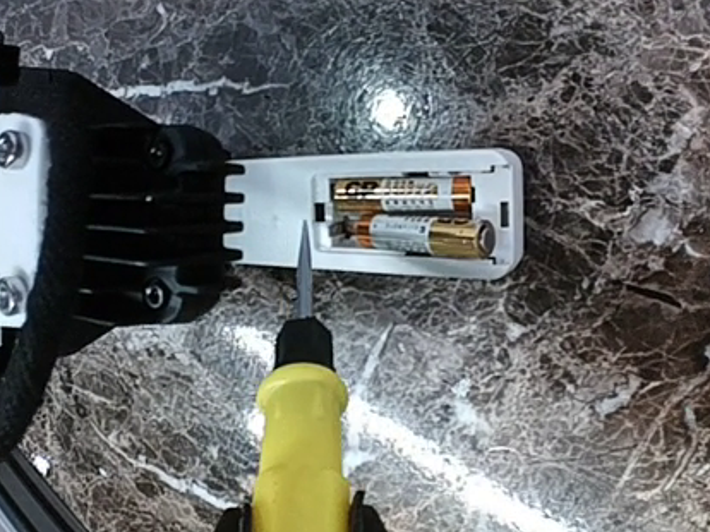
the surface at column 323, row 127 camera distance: 20.4cm.
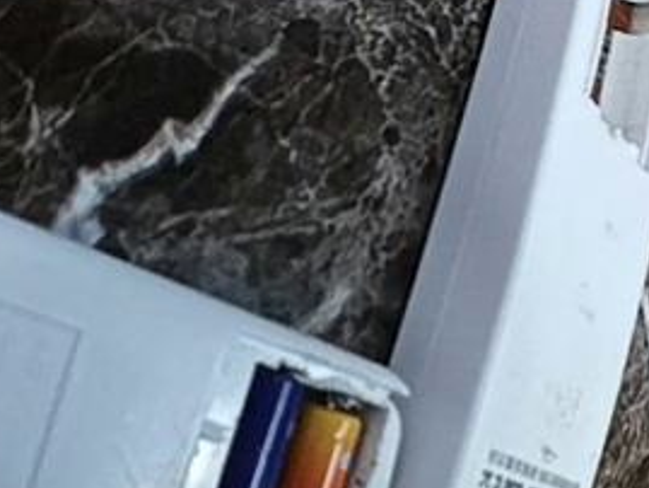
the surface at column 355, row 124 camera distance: 12.0cm.
